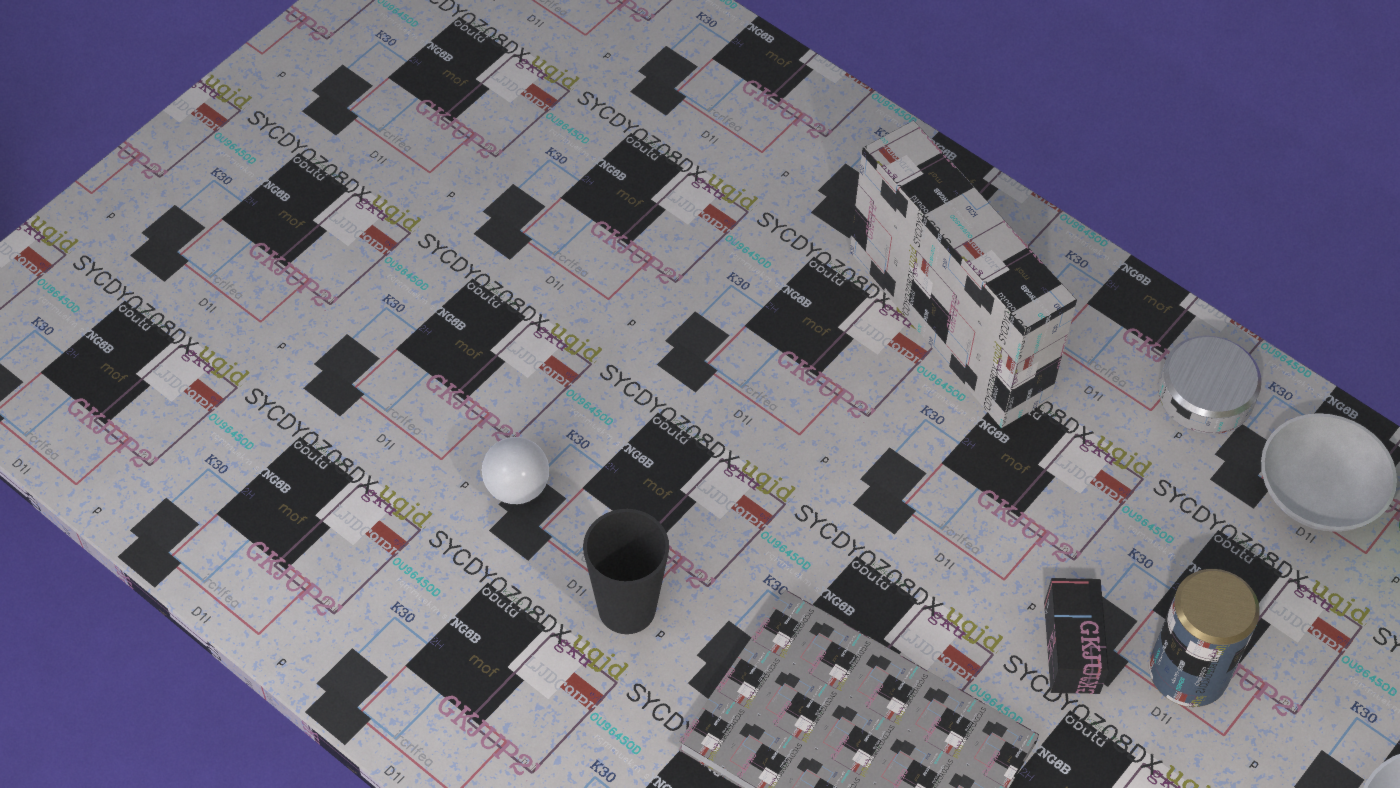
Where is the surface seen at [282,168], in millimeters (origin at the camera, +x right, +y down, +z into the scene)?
(-387, -209, 2236)

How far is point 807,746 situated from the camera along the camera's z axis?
6.290ft

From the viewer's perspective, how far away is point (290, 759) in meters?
2.579

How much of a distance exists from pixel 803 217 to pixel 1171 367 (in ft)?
1.196

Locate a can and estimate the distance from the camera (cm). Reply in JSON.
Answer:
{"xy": [1203, 637], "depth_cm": 186.1}

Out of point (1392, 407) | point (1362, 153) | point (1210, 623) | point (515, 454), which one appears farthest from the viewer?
point (1362, 153)

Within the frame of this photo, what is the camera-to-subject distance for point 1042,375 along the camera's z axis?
2.064 metres

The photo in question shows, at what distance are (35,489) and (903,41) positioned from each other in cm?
146.2

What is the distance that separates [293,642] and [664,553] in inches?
12.64

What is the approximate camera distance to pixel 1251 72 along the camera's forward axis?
10.207 ft

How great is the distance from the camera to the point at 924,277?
2085 millimetres

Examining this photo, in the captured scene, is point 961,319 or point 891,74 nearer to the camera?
point 961,319

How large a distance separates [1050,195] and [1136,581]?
1.060 m

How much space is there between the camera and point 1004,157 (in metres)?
3.030

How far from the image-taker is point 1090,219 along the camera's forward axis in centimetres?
298.1

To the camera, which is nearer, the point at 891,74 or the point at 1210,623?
the point at 1210,623

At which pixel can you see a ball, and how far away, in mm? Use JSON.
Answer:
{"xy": [515, 470], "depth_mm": 2006}

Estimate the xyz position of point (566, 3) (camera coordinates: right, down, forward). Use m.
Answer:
(-0.130, -0.380, 2.349)

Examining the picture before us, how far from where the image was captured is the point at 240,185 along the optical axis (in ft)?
7.297
